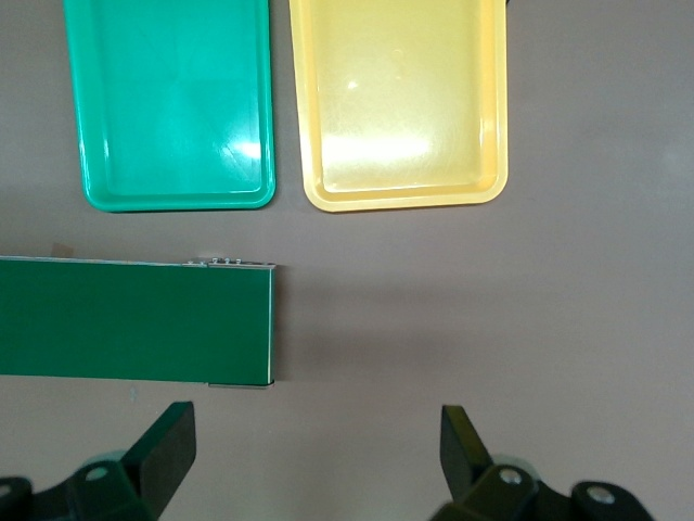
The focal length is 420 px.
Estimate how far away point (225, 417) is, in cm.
61.1
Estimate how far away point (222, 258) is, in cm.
58.0
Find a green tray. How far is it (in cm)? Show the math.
Location: (171, 73)
Edge pixels: (75, 106), (270, 101)
Apparent size = √((270 − 75)² + (106 − 101)²) = 195 px
Actual size ≈ 25.0 cm
Distance = focal length × actual size ÷ apparent size = 420 × 25.0 ÷ 195 = 53.8 cm
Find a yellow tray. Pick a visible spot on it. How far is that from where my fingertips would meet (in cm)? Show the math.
Where the fingertips would meet: pixel (322, 415), depth ≈ 16.4 cm
Yellow tray: pixel (401, 80), depth ≈ 54.9 cm
Forward = object depth − fingertip depth = 54.9 − 16.4 = 38.5 cm
Right of the fingertips ≈ 7.9 cm
Down from the fingertips ≈ -29.8 cm
Straight-line distance = √(forward² + right² + down²) = √(38.5² + 7.9² + (-29.8)²) = 49.3 cm
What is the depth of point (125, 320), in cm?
52.2
